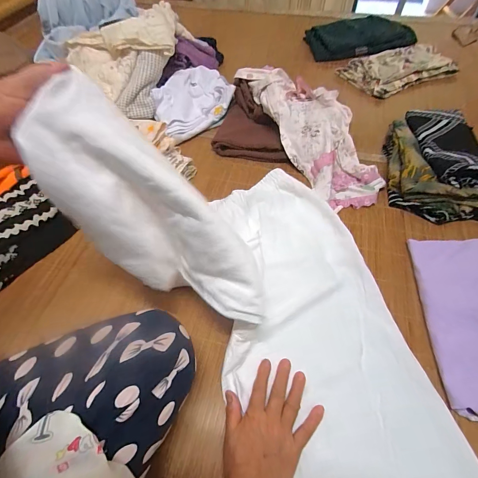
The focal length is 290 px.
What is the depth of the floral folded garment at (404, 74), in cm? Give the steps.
Opposite edges: (348, 83), (452, 59)
Physical size ~ 34.0 cm
Apparent size = sqrt((452 - 348)**2 + (83 - 59)**2) = 107 px
Distance from the camera = focal length * physical size / apparent size = 290 * 34.0 / 107 = 92.1 cm
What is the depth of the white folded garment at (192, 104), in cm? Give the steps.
Opposite edges: (166, 133), (232, 84)
Physical size ~ 22.9 cm
Apparent size = sqrt((232 - 166)**2 + (133 - 84)**2) = 82 px
Distance from the camera = focal length * physical size / apparent size = 290 * 22.9 / 82 = 81.0 cm
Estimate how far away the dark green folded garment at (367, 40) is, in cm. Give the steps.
Opposite edges: (308, 46), (411, 28)
Physical size ~ 37.8 cm
Apparent size = sqrt((411 - 308)**2 + (46 - 28)**2) = 105 px
Distance from the camera = focal length * physical size / apparent size = 290 * 37.8 / 105 = 104.4 cm
